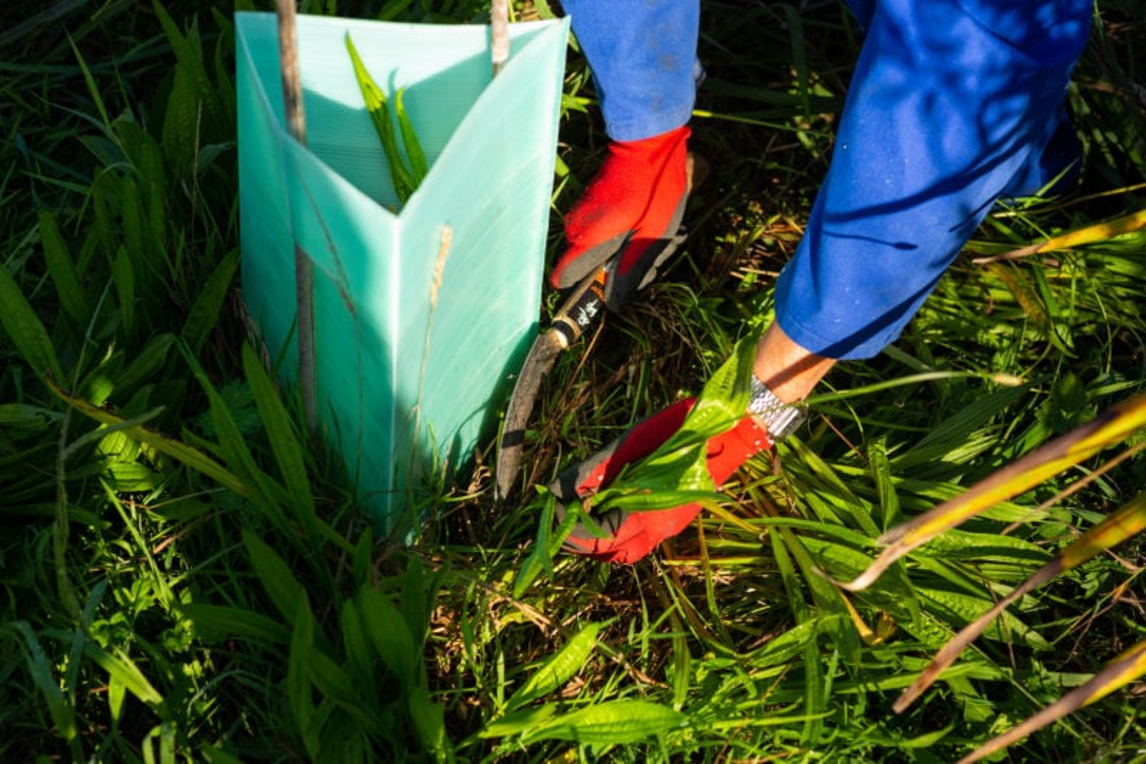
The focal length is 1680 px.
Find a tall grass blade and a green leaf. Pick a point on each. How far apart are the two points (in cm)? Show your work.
Tall grass blade: at (156, 442), depth ~ 141.2 cm
Green leaf: at (282, 442), depth ~ 140.6 cm
Offset across the image ~ 10.7 cm
Depth offset = 141.2 - 140.6 = 0.6 cm
Straight-line distance = sqrt(offset across the image**2 + depth offset**2) = sqrt(10.7**2 + 0.6**2) = 10.7 cm
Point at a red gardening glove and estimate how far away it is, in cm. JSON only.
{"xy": [648, 522], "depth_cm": 152.9}
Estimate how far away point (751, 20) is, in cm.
199.4
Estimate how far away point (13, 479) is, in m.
1.481
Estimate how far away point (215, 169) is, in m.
1.662
